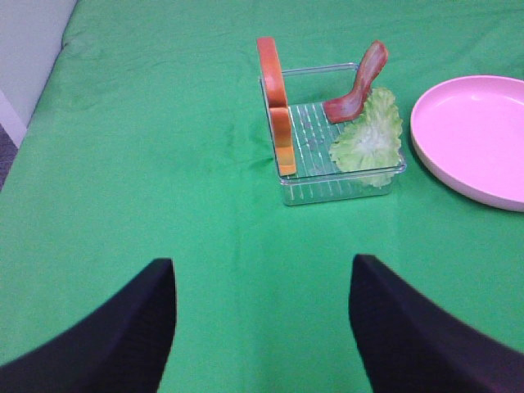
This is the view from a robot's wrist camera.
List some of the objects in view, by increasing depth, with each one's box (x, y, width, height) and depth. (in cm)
green lettuce leaf: [329, 88, 73, 99]; 48.1 cm
pink plate: [411, 75, 113, 136]; 49.9 cm

